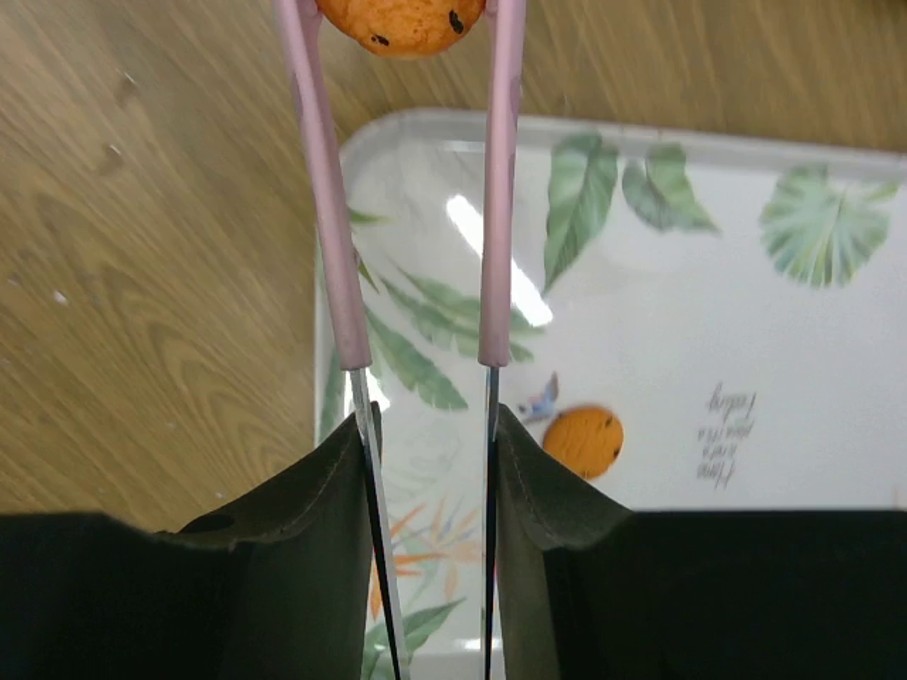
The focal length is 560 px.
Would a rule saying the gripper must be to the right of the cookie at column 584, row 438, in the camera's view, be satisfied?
No

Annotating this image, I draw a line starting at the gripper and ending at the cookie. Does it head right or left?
Right

